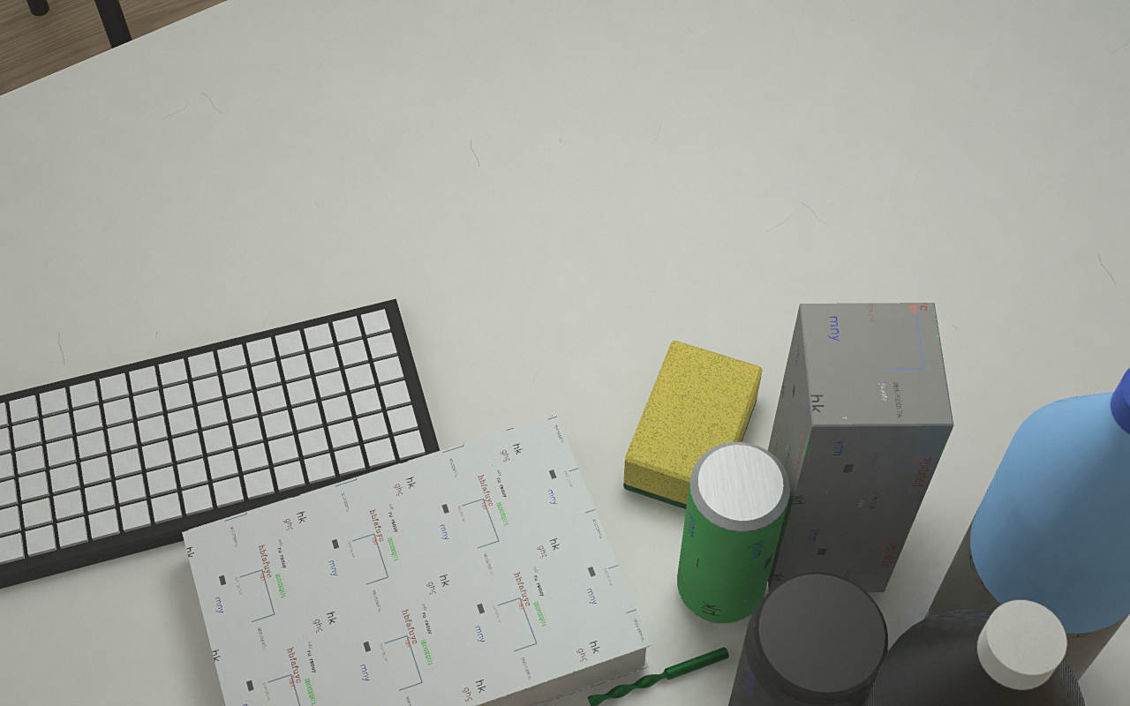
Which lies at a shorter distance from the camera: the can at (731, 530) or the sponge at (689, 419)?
the can
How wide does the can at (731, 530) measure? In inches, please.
2.0 inches
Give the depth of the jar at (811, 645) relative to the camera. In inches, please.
29.9 inches
